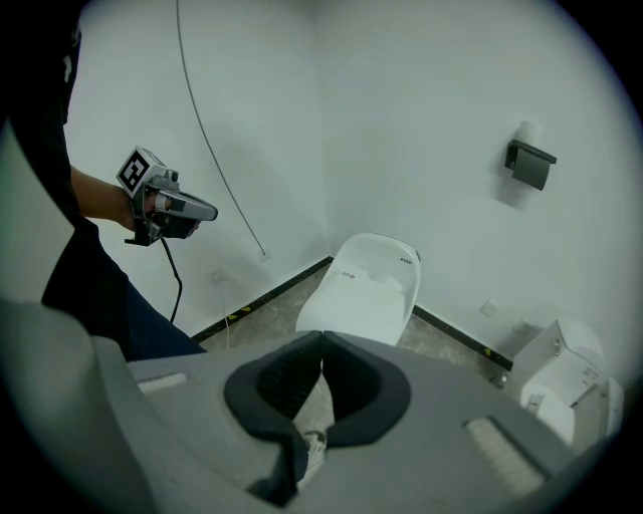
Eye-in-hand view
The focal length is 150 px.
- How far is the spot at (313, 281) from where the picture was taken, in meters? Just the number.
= 1.350
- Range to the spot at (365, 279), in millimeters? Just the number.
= 680
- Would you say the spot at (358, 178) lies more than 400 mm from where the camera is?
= Yes
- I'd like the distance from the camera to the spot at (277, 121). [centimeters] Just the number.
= 71.0
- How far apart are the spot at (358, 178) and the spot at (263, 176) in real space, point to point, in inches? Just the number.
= 22.9
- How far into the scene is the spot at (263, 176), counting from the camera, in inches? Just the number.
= 31.9
